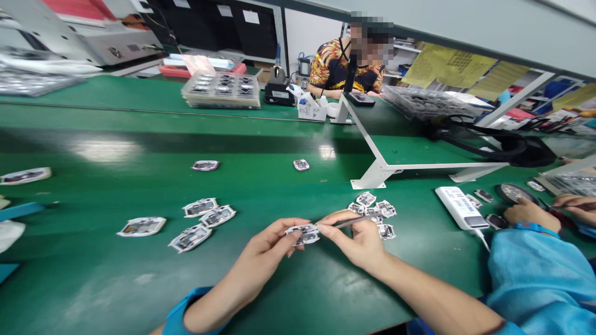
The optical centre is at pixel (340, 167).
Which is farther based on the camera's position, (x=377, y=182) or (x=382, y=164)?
(x=377, y=182)

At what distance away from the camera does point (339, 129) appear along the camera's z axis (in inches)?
25.15

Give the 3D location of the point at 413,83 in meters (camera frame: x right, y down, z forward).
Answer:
(0.266, -0.410, 0.541)

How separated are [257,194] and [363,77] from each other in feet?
3.50

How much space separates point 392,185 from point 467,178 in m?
0.28

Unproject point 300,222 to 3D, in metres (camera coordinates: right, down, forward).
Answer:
(-0.065, 0.119, 0.241)

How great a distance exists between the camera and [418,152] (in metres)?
0.35

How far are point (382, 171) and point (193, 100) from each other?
2.351ft

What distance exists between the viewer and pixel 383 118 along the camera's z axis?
474 mm

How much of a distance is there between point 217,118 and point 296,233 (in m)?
0.61

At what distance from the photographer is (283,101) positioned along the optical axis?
0.65 metres

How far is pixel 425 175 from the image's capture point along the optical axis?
50.3 cm

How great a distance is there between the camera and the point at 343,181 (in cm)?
41.5

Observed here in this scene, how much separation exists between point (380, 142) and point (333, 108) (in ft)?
1.34

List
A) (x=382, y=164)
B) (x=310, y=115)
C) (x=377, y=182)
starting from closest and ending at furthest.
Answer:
(x=382, y=164) → (x=377, y=182) → (x=310, y=115)

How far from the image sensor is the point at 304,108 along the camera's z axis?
0.58 m

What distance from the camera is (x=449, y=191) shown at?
41.9 centimetres

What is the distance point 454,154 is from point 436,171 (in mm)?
175

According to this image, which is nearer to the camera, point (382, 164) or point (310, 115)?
point (382, 164)

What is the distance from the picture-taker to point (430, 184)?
1.528 feet

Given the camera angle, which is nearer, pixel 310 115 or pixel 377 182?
pixel 377 182

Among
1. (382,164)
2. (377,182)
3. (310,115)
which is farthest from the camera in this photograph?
(310,115)

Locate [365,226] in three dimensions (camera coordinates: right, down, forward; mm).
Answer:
(36, 115, 217)
